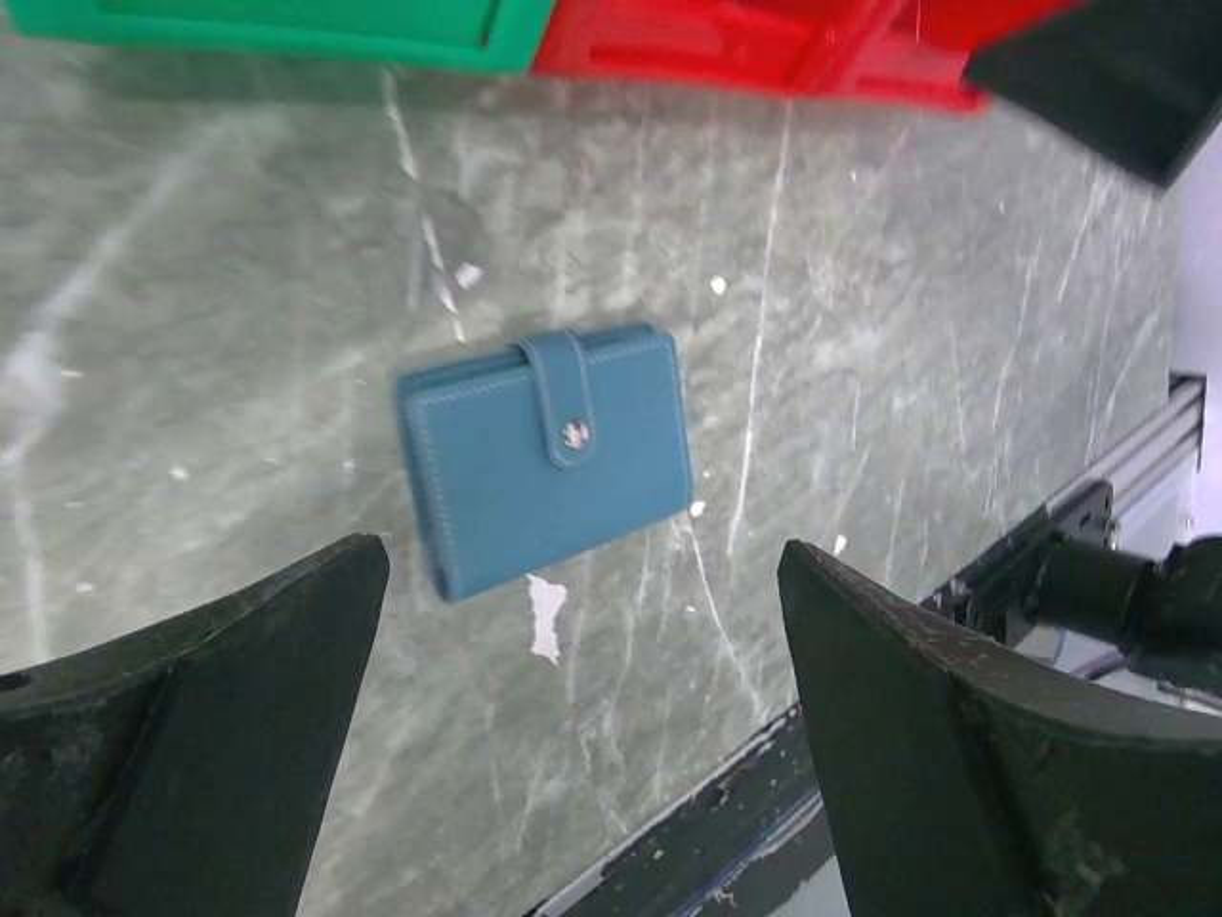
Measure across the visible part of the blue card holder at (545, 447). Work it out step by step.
Actual span ≈ 7.7 cm
Edges: (517, 342), (581, 550)
Apparent span = √((581 - 517)² + (550 - 342)²) = 218 px
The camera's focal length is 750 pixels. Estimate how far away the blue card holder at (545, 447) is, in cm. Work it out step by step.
Depth = focal length · actual span / apparent span = 750 · 7.7 / 218 = 26.5 cm
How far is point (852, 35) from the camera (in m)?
0.24
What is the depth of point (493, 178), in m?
0.25
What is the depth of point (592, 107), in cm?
26.2
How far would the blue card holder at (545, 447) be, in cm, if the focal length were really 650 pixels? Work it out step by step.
Depth = focal length · actual span / apparent span = 650 · 7.7 / 218 = 23.0 cm
